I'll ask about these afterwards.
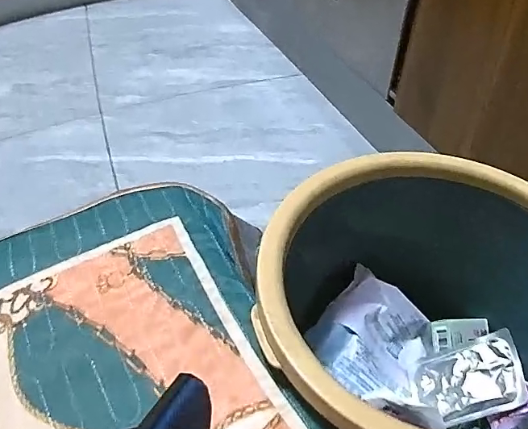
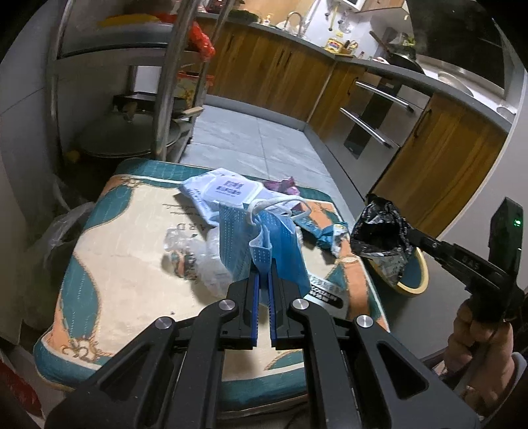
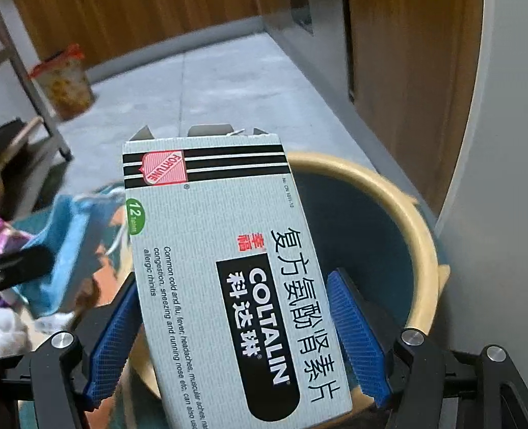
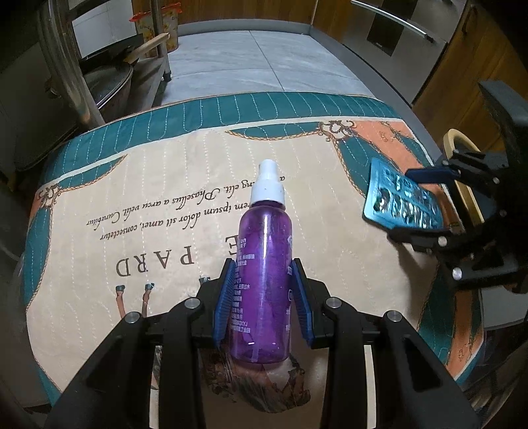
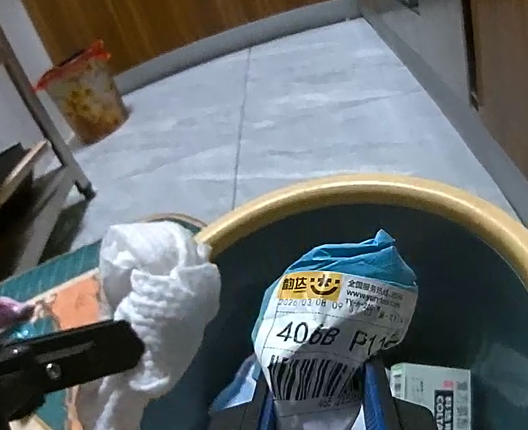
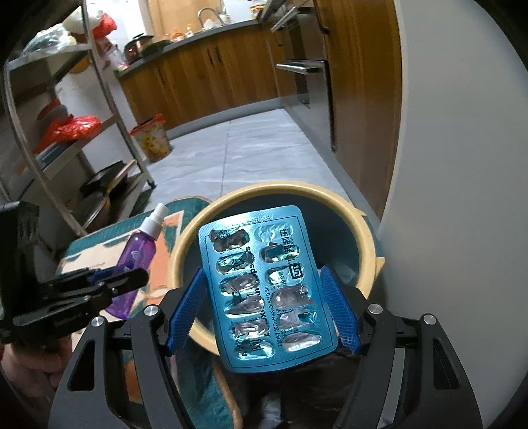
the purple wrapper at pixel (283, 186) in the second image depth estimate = 33.6 cm
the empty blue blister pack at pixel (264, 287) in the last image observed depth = 10.8 cm
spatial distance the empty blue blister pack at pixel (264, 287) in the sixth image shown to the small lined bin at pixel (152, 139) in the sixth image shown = 141.3 cm
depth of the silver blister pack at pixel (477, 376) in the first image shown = 35.0 cm
